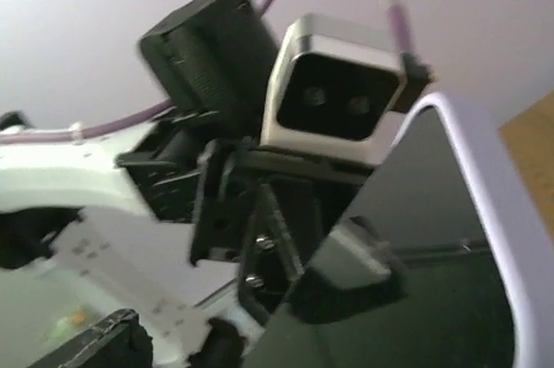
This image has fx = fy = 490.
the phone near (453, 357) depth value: 80 millimetres
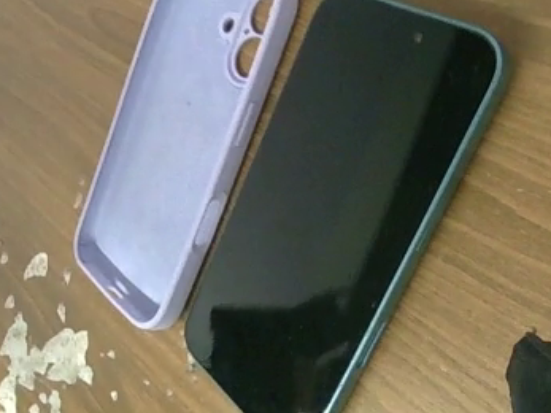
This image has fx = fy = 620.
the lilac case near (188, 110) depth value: 261 millimetres
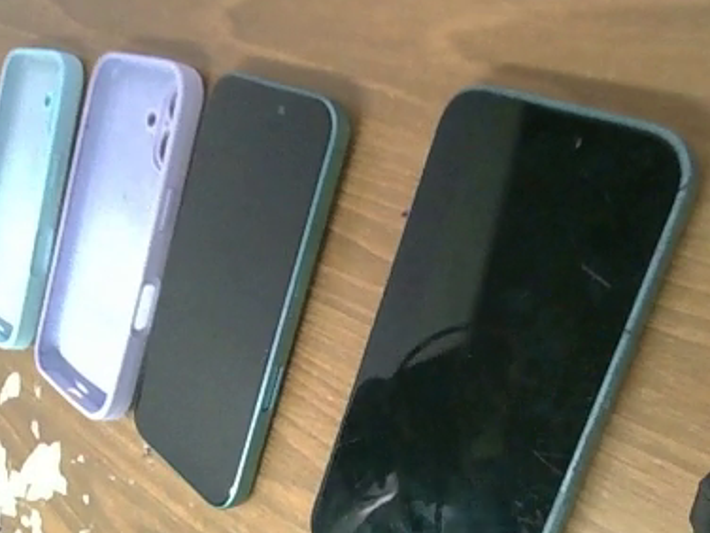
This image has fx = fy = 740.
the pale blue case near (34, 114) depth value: 386 millimetres
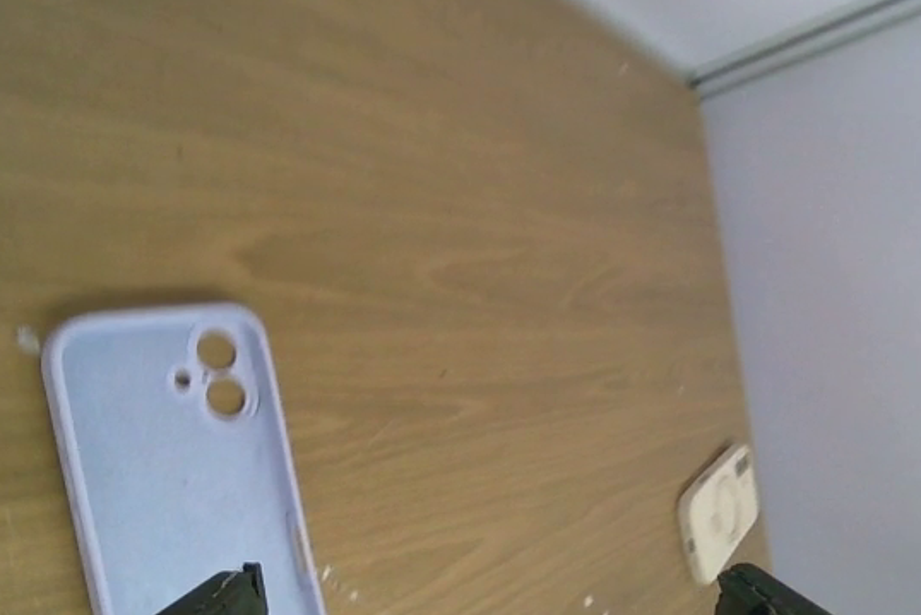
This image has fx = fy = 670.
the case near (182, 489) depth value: 233 millimetres
